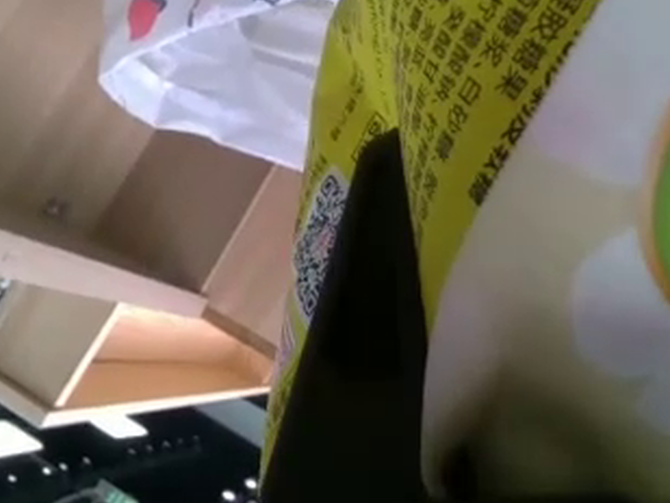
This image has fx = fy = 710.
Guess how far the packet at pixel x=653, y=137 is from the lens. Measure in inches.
about 2.2 inches
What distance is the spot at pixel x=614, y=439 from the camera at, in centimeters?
about 6.9 centimeters
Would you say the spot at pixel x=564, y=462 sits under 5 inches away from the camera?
yep
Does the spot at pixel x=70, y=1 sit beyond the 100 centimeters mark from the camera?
nope
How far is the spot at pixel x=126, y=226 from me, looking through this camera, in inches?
about 31.7 inches
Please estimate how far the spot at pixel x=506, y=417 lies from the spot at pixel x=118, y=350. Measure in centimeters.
about 115.0 centimeters
